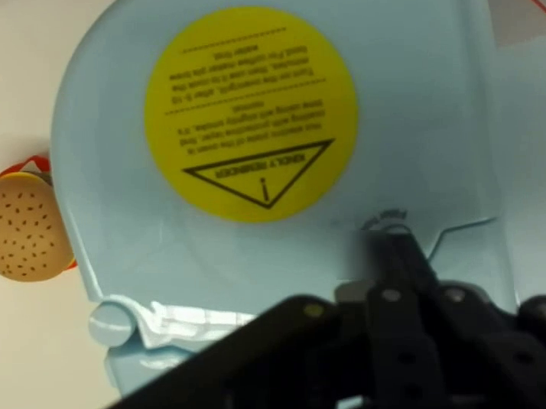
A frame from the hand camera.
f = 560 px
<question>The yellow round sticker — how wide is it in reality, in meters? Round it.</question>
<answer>0.06m</answer>
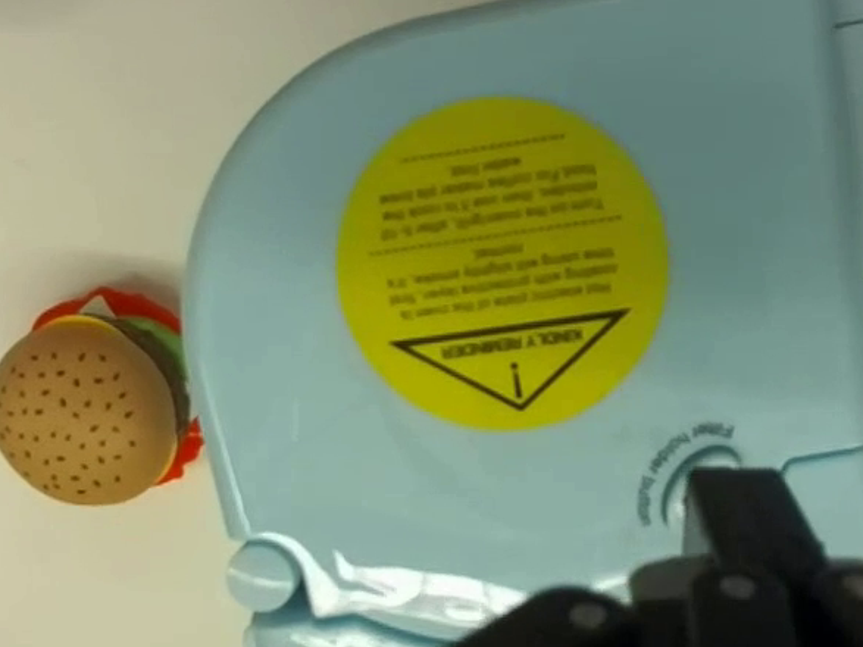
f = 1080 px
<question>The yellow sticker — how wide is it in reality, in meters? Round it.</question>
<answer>0.07m</answer>
